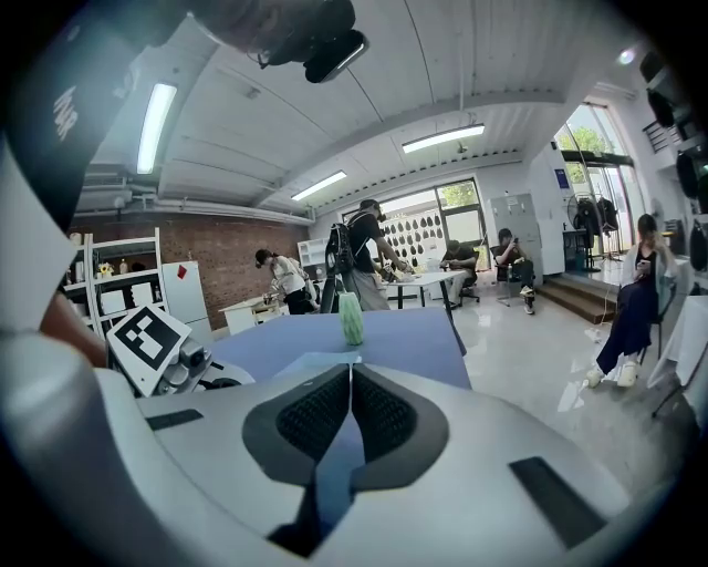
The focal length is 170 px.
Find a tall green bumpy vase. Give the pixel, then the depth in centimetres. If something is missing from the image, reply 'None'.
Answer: x=351, y=318, 39 centimetres
